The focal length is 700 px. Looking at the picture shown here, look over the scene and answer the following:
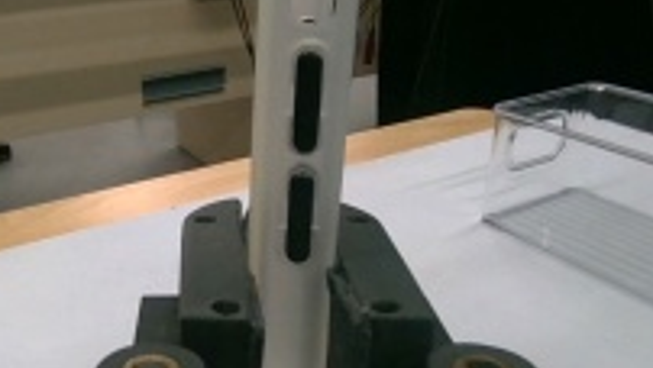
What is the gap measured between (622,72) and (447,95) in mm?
371

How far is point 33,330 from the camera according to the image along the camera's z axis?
0.317 meters

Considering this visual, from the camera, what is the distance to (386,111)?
1657mm

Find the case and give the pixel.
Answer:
[305, 75]

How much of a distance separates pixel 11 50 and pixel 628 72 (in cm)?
111.4

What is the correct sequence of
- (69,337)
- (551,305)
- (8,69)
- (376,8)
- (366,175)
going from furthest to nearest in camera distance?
1. (376,8)
2. (8,69)
3. (366,175)
4. (551,305)
5. (69,337)

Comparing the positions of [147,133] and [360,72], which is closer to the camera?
[360,72]

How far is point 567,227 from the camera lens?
43.4 cm

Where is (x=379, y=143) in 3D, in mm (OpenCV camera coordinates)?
(43, -35, 627)

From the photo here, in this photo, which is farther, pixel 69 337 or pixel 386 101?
pixel 386 101

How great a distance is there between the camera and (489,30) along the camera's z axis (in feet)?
4.721

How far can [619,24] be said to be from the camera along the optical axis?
1.240m

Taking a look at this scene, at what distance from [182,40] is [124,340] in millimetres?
1315

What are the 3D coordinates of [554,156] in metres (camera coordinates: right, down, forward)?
(0.124, -0.015, 0.421)

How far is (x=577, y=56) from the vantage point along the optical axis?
1.317m

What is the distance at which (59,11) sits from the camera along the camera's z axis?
4.455 ft

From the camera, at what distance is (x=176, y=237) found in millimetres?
414

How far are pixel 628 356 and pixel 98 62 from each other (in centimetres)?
132.1
